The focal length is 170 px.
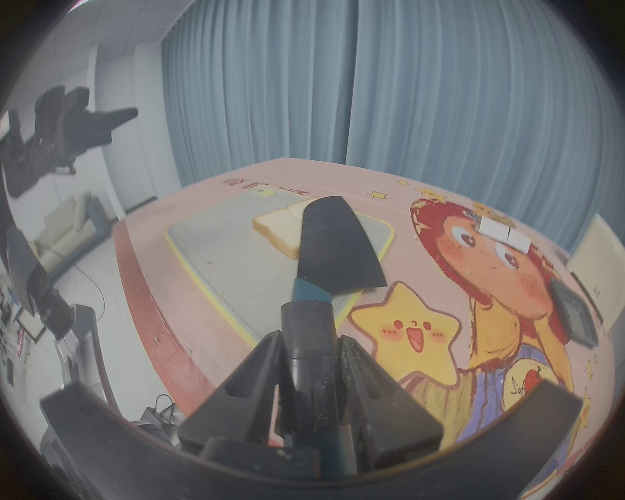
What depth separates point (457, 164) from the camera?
2.094 feet

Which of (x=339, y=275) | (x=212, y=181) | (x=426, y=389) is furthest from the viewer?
(x=212, y=181)

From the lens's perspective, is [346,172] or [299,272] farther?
[346,172]

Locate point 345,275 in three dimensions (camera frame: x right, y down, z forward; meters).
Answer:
(0.025, 0.019, 0.125)

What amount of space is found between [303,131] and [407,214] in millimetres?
1081

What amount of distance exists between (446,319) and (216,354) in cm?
16.4

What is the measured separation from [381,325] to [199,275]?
154 millimetres

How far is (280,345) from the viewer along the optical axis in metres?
0.076

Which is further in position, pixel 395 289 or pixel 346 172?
pixel 346 172

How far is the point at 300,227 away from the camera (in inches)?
6.66

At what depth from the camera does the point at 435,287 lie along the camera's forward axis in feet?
0.421

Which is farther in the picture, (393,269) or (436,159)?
(436,159)

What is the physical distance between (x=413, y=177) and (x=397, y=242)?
0.877 meters

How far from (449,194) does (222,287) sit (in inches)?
20.66

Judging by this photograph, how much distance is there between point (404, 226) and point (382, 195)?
11.5cm

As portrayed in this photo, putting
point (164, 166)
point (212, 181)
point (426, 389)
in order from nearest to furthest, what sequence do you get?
1. point (426, 389)
2. point (212, 181)
3. point (164, 166)

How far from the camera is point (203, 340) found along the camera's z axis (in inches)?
3.60

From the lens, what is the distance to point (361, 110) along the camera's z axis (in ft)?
2.383

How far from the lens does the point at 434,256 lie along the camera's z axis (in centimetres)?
16.2

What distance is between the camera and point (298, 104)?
904mm

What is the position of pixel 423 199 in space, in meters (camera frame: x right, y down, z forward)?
(0.230, -0.105, 0.303)

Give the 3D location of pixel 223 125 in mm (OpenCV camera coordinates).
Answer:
(-857, -1204, 1290)

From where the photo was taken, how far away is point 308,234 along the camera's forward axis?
0.529 feet
